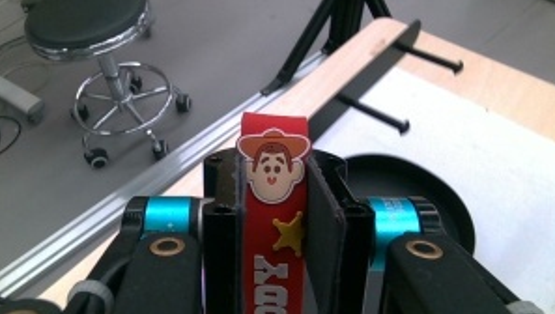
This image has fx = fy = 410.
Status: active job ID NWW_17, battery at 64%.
Operator: Tell me the distance from the viewpoint to pixel (197, 275). (in m)
Robot: 0.062 meters.
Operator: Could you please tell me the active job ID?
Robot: The active job ID is NWW_17.
Operator: Find the depth of the red strap at pixel (266, 256). (in m)
Robot: 0.094 meters.
Operator: Which of pixel (511, 133) or the point at pixel (365, 79) is the shorter distance from the camera?
Robot: The point at pixel (365, 79).
Operator: Estimate the camera's range to pixel (219, 57). (in m)
Robot: 1.567 meters.
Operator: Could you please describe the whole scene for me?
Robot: A black gripper with blue-green metallic parts is holding a red strap decorated with a cartoon cowboy face and a yellow star. Behind it are a light wooden surface with a white area, a round black dish or pan, and a board with two dark pegs. A wheeled stool stands on the grey floor at the upper left.
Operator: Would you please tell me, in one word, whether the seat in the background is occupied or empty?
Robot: Empty.
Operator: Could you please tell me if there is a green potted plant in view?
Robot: No, there is no green potted plant in view.
